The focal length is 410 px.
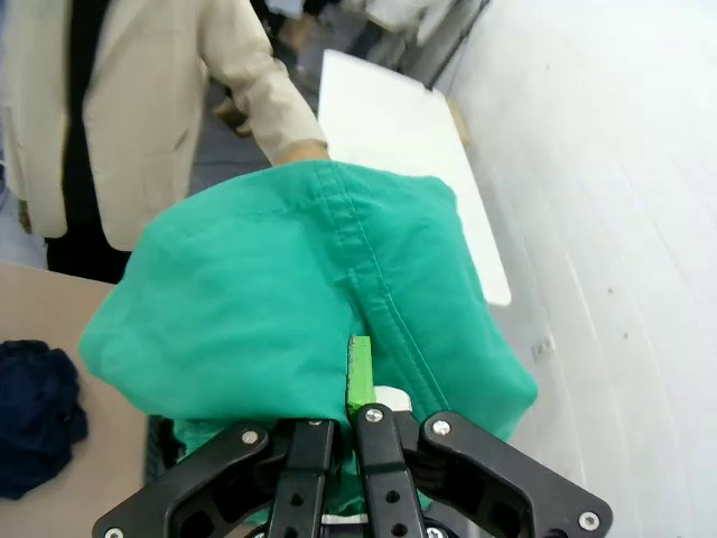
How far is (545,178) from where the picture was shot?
1707mm

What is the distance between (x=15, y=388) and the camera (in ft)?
1.452

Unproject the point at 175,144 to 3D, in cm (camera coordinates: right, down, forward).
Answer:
(-36.5, -26.9, 72.7)

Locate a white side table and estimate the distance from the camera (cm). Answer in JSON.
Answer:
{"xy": [402, 147], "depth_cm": 132.0}

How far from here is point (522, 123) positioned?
6.247 feet

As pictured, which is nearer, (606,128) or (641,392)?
(641,392)

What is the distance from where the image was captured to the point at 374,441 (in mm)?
96

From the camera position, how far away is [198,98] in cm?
75.9

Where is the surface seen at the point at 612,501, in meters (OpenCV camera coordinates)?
(0.844, 0.740, 1.025)

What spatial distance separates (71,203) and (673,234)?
5.503 feet

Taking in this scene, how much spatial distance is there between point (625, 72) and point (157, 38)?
168.3 cm

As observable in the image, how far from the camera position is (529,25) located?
6.278 feet

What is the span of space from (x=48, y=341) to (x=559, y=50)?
90.60 inches

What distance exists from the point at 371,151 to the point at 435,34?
2576 mm

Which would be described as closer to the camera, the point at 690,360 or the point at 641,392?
the point at 690,360

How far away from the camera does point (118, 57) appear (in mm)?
540

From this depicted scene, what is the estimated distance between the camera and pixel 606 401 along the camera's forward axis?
46.71 inches

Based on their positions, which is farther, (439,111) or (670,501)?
(439,111)
